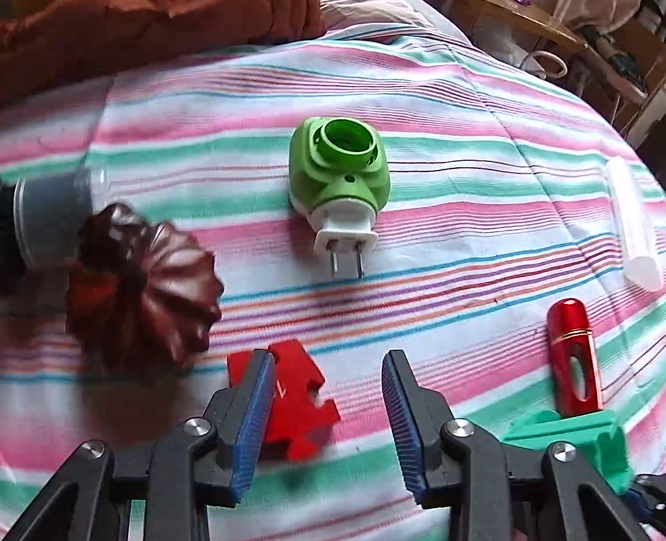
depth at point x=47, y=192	110 mm
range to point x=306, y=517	112 mm
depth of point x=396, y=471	128 mm
